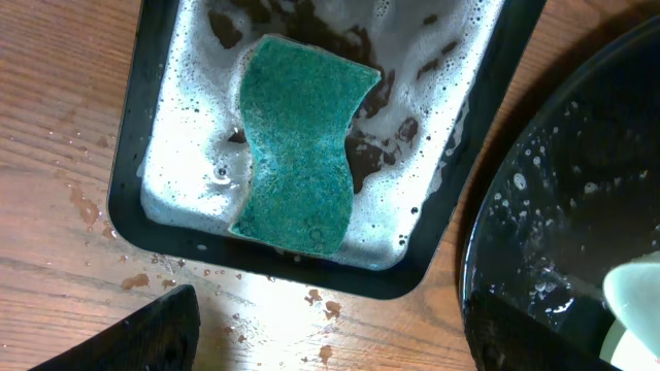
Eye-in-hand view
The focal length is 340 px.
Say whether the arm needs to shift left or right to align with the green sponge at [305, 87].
Looks like left.
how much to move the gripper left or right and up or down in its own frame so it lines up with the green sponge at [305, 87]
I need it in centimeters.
The in-plane displacement from the gripper axis to the green sponge at [305, 87] amounts to 1.4 centimeters to the left and 4.1 centimeters up.
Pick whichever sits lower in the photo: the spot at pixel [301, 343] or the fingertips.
The spot at pixel [301, 343] is lower in the photo.
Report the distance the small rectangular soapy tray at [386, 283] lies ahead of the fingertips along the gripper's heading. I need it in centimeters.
Roughly 10.2 centimeters.
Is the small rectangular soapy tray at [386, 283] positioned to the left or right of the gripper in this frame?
Confirmed: right.
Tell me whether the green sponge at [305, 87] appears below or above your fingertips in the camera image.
The green sponge at [305, 87] appears above the fingertips in the camera image.
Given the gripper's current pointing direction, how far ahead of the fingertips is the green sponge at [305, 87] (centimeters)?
11.5 centimeters from the fingertips.
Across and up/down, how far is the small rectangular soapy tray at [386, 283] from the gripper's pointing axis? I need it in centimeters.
Move 3.6 centimeters to the right and 8.6 centimeters down.
